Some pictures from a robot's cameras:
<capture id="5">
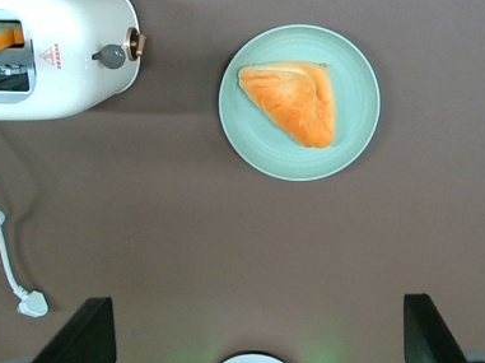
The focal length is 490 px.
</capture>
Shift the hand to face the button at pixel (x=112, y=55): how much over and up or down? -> 167 mm to the left / 76 mm up
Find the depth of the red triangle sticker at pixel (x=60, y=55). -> 454 mm
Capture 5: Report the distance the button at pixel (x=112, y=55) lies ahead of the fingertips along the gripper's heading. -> 329 mm
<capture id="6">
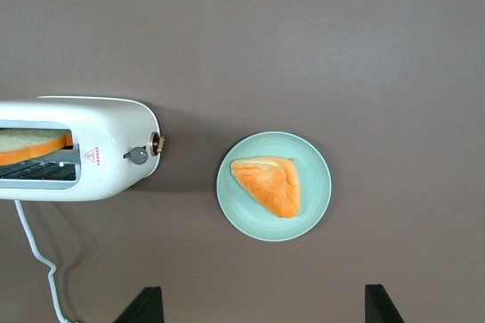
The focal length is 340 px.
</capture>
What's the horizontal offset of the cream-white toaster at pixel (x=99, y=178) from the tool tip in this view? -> 237 mm to the left
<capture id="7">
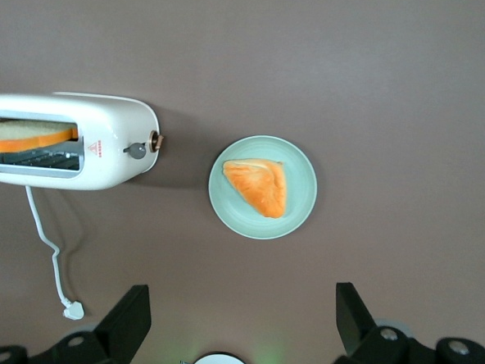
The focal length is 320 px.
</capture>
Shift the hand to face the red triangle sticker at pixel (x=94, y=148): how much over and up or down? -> 227 mm to the left / 50 mm up
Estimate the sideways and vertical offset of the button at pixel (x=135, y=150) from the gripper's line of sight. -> 177 mm to the left / 46 mm up
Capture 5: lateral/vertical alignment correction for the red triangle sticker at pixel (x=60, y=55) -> 209 mm to the left / 76 mm up
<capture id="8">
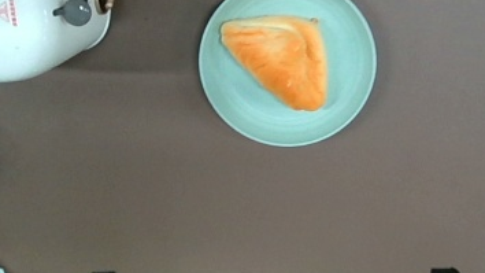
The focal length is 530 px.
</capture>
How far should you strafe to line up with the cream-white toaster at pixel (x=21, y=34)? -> 234 mm to the left
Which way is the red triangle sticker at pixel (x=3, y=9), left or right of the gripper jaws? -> left
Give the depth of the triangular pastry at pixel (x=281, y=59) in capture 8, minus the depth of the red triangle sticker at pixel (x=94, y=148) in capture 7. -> 134 mm
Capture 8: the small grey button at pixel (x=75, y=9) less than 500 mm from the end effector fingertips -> yes
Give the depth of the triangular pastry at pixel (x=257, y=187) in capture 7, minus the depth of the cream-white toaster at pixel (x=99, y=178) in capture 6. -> 113 mm
